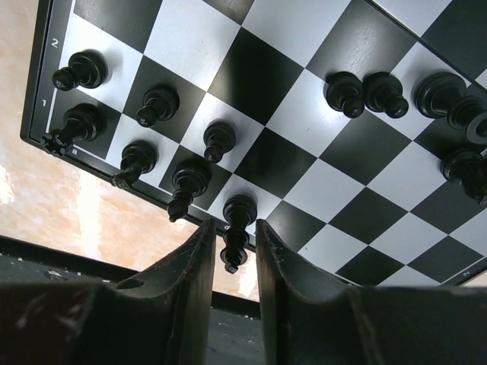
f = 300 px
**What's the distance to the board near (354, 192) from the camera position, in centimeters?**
Depth: 16 cm.

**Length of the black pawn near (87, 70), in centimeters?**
Approximately 2 cm.

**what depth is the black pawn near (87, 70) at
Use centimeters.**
About 13 cm from the camera.

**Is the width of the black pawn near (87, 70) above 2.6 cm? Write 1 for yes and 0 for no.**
0

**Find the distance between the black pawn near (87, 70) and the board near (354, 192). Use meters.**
It's about 0.14 m.

